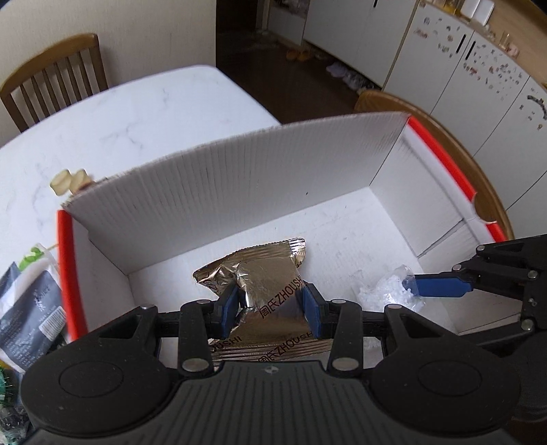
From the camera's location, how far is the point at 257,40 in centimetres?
210.6

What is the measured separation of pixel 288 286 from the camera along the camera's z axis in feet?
0.484

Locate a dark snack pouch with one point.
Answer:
[31,308]

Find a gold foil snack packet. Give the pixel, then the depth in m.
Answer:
(263, 284), 0.147 m

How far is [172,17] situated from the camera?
0.734 m

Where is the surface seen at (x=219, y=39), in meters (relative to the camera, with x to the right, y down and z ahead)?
(-0.519, -1.885, 2.030)

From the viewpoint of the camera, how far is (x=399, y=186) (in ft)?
0.775

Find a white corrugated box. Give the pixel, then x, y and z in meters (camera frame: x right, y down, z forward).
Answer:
[274,178], at (0.002, -0.039, 0.198)

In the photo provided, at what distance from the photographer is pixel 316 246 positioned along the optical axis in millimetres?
239

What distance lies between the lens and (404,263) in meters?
0.240

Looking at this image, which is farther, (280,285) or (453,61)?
(453,61)

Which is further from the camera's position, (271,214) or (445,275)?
(271,214)

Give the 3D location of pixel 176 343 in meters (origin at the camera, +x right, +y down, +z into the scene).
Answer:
(-0.075, 0.092, 0.179)

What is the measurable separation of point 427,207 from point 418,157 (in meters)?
0.047

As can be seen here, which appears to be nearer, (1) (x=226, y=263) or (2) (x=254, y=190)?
(1) (x=226, y=263)

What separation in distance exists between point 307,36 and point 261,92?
953 mm

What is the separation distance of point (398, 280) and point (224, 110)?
302mm

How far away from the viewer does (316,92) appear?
173.0 centimetres

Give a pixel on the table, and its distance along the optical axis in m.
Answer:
(120, 113), 0.313 m

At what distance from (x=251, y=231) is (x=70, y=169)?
0.258 meters

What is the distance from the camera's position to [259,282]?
147 millimetres
